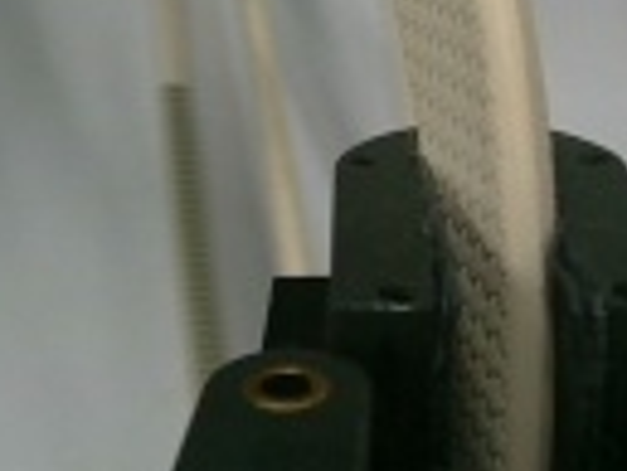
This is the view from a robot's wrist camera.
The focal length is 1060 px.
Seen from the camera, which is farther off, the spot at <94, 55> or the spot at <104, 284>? The spot at <94, 55>.
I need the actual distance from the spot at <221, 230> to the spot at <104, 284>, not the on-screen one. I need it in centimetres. About 2.6 centimeters.
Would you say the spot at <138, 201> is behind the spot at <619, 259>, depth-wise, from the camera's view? Yes.
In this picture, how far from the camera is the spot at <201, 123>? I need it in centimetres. About 23.4 centimeters.
